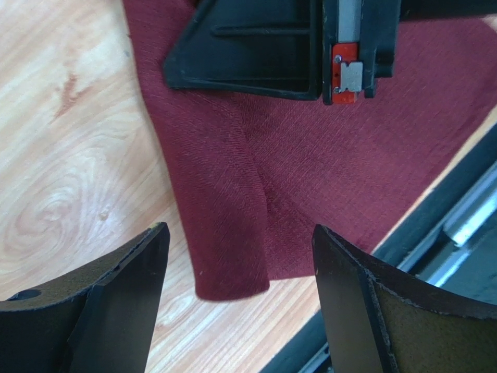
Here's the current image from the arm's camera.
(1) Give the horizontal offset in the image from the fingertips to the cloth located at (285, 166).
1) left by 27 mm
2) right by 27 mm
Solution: 2
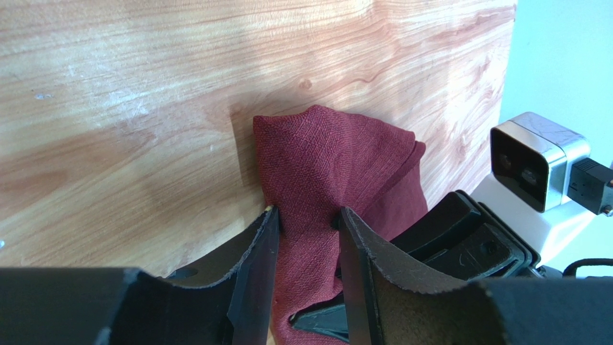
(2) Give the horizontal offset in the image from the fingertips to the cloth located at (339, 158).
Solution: Right by 16 mm.
